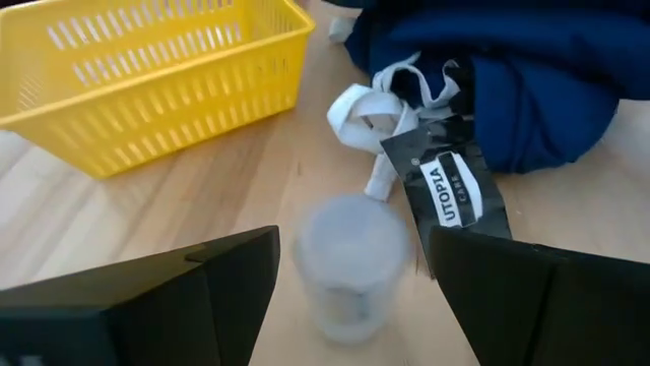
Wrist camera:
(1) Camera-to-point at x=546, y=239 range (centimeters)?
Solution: 15.8 centimetres
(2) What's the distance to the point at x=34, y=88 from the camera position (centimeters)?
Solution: 17.5 centimetres
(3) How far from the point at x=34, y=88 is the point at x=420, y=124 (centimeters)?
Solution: 20.7 centimetres
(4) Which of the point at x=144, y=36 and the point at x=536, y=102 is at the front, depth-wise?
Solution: the point at x=536, y=102
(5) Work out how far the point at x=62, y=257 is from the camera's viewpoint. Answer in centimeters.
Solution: 15.7 centimetres
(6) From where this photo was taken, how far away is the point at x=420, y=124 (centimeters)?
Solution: 16.7 centimetres
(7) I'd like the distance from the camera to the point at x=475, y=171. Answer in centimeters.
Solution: 15.2 centimetres
